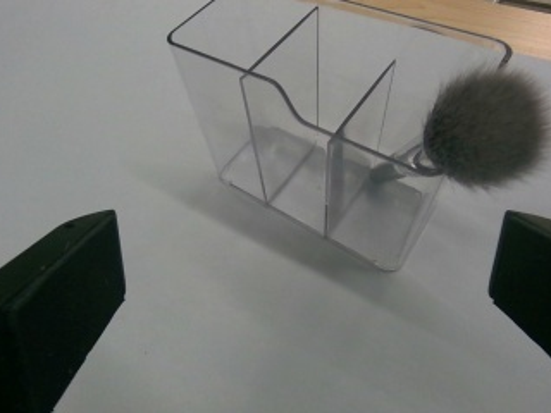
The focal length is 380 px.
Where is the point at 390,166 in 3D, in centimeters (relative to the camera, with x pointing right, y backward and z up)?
(4.1, -13.5, 1.5)

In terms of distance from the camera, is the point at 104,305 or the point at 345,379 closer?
the point at 104,305

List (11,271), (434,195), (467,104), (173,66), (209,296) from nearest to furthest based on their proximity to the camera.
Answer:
(11,271) < (467,104) < (434,195) < (209,296) < (173,66)

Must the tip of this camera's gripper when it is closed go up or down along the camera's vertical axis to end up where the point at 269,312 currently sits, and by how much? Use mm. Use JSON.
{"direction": "down", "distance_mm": 49}

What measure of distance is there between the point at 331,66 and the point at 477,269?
5.19 inches

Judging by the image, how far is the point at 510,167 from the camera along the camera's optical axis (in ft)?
0.274

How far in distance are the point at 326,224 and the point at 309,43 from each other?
0.301 ft

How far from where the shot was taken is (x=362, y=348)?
0.182m

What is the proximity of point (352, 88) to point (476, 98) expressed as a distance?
123 mm

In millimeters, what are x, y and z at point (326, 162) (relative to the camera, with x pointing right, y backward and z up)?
(21, -156, 18)

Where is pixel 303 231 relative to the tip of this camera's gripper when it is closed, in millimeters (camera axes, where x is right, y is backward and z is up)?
(10, -107, -8)

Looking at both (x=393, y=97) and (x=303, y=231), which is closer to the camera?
(x=393, y=97)

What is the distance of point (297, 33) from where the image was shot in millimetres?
170

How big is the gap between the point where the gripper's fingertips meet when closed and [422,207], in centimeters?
6.1

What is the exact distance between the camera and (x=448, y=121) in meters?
0.085

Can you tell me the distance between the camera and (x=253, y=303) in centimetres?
19.9

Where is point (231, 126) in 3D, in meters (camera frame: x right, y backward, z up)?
(-0.021, -0.182, 0.039)

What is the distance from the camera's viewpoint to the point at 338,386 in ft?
0.573

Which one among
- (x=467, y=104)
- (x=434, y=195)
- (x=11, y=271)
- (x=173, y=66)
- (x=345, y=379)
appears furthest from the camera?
(x=173, y=66)

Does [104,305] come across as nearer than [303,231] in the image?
Yes

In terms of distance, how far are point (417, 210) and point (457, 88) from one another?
2.79 inches

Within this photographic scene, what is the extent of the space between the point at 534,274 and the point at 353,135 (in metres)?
0.103

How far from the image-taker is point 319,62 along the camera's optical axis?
198mm

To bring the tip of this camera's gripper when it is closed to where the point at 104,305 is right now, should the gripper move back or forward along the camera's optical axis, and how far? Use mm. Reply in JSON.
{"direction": "back", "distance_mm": 32}

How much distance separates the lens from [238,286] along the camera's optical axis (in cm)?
20.5

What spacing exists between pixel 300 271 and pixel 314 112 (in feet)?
0.310

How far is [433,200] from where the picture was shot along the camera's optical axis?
0.475 feet
